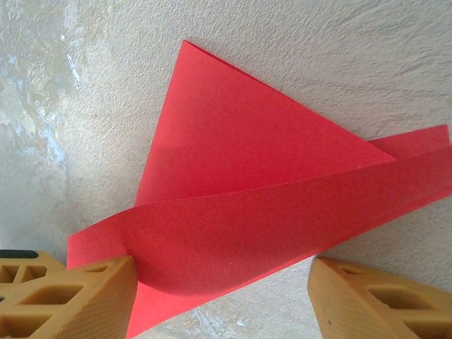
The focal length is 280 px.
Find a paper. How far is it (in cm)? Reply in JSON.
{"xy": [255, 183], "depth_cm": 8.6}
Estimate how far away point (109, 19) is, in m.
0.091
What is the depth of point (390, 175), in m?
0.068
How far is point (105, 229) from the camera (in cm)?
10.3
